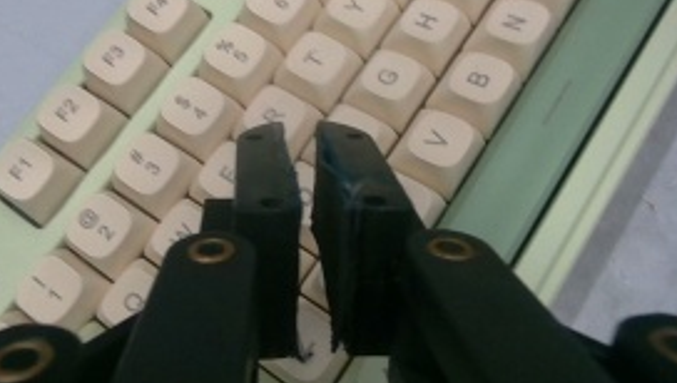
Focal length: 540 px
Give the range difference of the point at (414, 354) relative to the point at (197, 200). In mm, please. roughly -51 mm
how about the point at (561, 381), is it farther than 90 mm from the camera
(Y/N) N
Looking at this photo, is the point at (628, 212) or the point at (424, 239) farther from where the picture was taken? the point at (628, 212)
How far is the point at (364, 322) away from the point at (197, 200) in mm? roughly 62 mm
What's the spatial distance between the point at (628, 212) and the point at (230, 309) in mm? roughly 123 mm
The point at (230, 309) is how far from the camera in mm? roughly 65 mm
